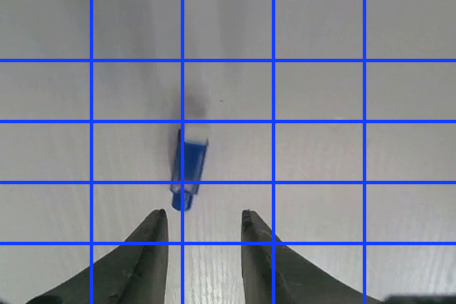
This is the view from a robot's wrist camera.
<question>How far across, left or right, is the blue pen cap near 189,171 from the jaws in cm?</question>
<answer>left: 0.6 centimeters</answer>
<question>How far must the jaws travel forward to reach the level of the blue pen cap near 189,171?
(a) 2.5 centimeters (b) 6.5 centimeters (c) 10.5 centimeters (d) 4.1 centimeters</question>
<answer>a</answer>
